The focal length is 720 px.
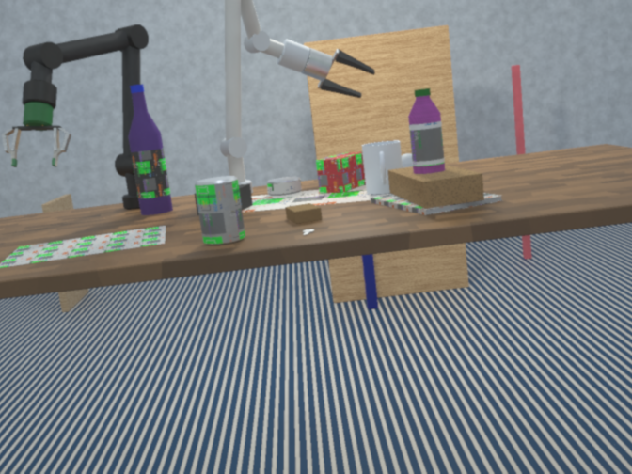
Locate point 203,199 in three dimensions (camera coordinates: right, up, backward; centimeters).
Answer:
(-18.9, 6.3, -121.1)

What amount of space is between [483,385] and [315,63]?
4.464 ft

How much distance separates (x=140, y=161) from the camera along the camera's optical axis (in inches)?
65.81

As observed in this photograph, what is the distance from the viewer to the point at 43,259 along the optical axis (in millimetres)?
1294

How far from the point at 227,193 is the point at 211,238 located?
3.23 inches

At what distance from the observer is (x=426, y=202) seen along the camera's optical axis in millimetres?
1282

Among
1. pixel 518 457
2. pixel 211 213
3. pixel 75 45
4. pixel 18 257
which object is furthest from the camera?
pixel 518 457

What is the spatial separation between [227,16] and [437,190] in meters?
0.804

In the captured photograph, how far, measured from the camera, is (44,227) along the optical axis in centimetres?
170.7

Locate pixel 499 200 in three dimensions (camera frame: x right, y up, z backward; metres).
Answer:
(0.335, 0.066, -1.327)

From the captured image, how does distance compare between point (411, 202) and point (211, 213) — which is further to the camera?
point (411, 202)

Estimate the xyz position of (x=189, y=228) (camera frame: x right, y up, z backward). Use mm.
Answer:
(-253, 18, -1444)

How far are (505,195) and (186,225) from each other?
63.7cm

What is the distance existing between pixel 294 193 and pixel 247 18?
1.567ft

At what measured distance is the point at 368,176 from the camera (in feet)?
5.267

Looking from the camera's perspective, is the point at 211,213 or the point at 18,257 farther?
the point at 18,257

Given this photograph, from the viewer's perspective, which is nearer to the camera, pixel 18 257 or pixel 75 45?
pixel 18 257

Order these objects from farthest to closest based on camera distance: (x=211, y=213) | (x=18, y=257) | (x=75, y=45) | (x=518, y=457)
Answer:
1. (x=518, y=457)
2. (x=75, y=45)
3. (x=18, y=257)
4. (x=211, y=213)

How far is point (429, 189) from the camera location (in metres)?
1.279

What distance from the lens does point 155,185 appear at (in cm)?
168.4

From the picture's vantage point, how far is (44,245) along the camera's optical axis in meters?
1.436

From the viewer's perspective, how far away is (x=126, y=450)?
7.970 ft

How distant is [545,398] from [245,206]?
1408 mm
